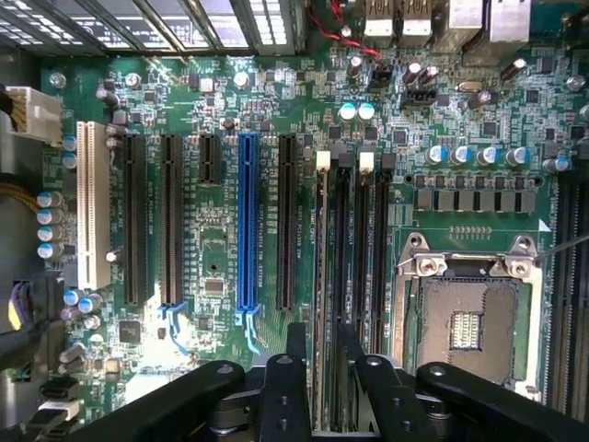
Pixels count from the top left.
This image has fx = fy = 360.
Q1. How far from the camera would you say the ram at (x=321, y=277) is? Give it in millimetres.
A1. It's 190 millimetres away.

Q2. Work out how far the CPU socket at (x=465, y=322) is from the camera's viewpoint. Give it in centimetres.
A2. Maybe 18.8 centimetres.

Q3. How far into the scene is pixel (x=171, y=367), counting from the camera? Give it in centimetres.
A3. About 20.0 centimetres.

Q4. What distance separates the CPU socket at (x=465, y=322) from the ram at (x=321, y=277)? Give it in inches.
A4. Estimated: 3.1 inches.

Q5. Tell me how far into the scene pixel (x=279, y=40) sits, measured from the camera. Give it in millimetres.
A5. Roughly 171 millimetres from the viewpoint.

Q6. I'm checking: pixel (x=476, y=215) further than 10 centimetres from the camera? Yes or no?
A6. Yes

